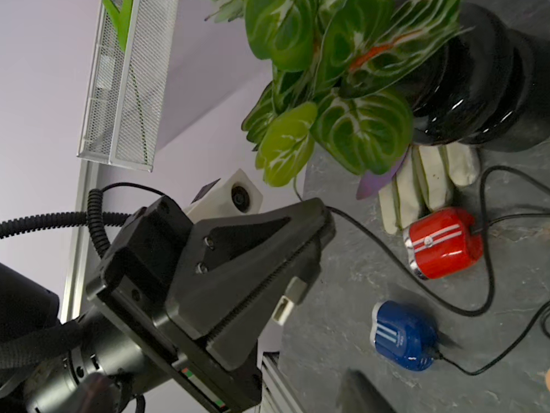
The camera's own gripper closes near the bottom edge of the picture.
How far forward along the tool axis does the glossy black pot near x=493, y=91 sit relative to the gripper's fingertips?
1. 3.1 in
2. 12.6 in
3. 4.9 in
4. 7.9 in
4.

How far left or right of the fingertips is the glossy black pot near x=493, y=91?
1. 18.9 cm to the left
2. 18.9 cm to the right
2.

